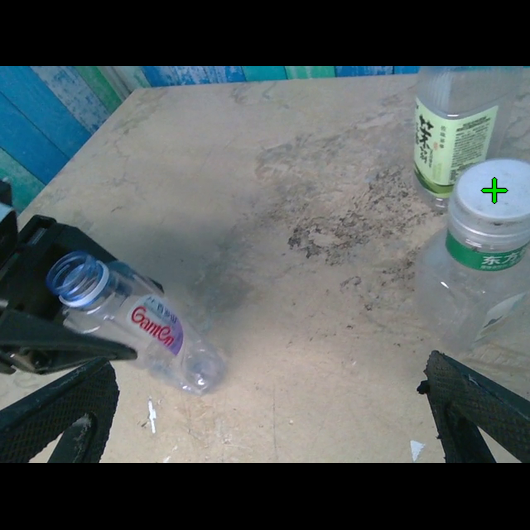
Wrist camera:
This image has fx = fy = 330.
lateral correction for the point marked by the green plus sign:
Right
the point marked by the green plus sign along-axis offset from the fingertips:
82 mm
